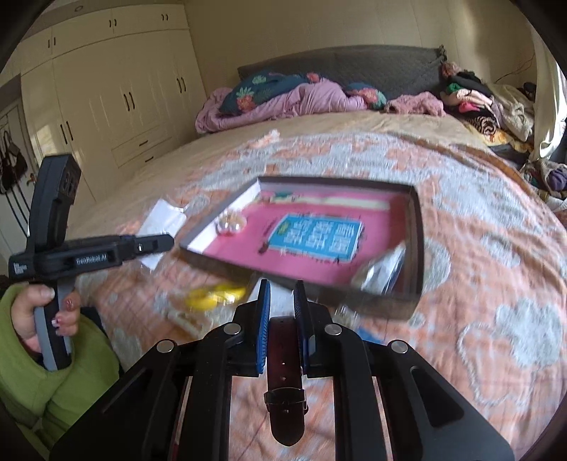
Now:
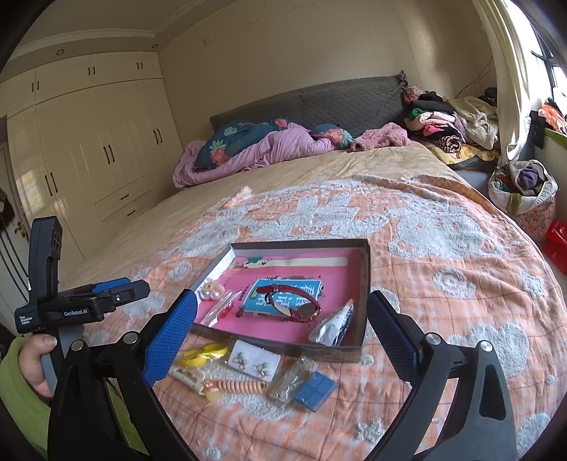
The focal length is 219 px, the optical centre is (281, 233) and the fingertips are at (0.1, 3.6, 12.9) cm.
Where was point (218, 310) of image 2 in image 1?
[237, 244]
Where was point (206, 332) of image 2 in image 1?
[219, 271]
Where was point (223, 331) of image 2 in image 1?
[243, 267]
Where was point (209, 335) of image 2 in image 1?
[223, 273]
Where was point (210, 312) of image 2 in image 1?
[228, 246]
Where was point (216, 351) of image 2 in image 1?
[231, 291]
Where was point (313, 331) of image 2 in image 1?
[357, 273]
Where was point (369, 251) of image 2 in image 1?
[417, 197]
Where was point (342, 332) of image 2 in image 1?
[394, 278]
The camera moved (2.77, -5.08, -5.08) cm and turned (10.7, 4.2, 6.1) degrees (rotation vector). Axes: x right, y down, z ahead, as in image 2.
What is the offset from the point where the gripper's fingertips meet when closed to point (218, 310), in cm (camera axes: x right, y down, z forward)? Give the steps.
In image 1: (237, 244)
Lens distortion: too large to triangulate
Depth by eye ≈ 32.8 cm
Right of the camera ≈ -10.3 cm
Down from the camera ≈ 12.4 cm
Offset = (right, down, depth) - fingertips = (-10.3, 12.4, 32.8) - (0.1, 3.6, 12.9) = (-10.4, 8.8, 19.9) cm
Between the fingers? no
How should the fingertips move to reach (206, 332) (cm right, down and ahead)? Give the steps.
In image 1: (219, 271)
Lens distortion: too large to triangulate
Depth by eye ≈ 29.2 cm
Right of the camera ≈ -11.5 cm
Down from the camera ≈ 15.1 cm
Offset = (right, down, depth) - fingertips = (-11.5, 15.1, 29.2) - (0.1, 3.6, 12.9) = (-11.6, 11.5, 16.3) cm
Between the fingers? no
